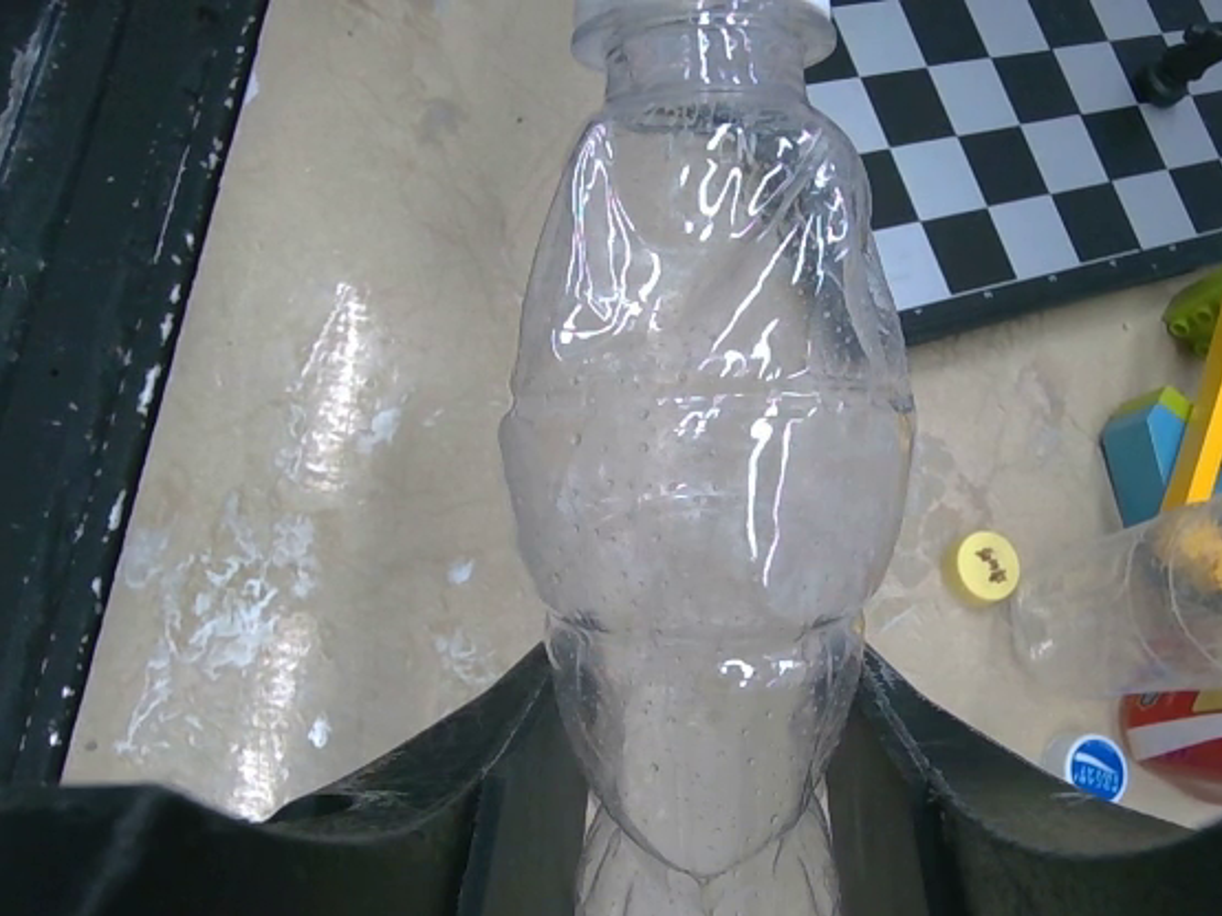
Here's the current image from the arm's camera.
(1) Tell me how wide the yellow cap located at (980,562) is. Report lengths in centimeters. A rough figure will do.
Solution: 3
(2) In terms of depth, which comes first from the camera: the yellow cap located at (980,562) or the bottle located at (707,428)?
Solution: bottle
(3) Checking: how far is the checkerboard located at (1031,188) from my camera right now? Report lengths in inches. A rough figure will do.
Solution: 15
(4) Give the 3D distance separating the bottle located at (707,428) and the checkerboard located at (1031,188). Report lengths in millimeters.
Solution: 360
